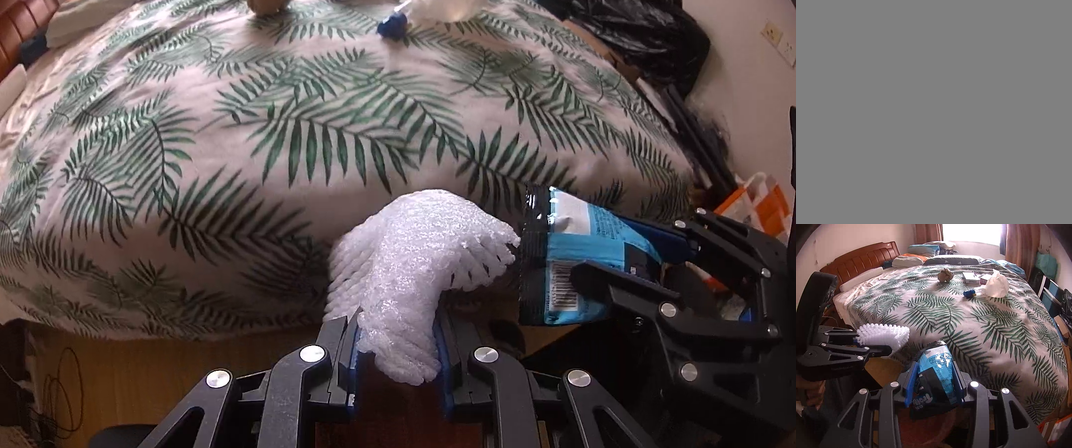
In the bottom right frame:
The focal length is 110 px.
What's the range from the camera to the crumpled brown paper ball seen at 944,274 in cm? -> Depth: 42cm.
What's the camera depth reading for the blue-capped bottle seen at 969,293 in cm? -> Somewhere near 31cm.
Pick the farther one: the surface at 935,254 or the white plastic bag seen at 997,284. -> The surface at 935,254 is further away.
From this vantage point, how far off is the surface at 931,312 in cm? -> About 27cm from the camera.
